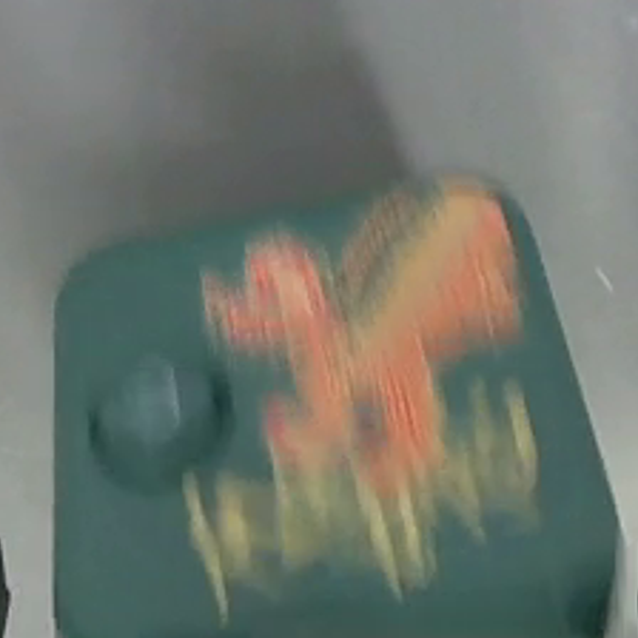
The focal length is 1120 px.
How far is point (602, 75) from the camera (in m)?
0.155
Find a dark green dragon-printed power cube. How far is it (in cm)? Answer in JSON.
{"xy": [337, 525], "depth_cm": 11.3}
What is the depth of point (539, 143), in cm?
15.9
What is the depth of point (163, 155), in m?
0.158
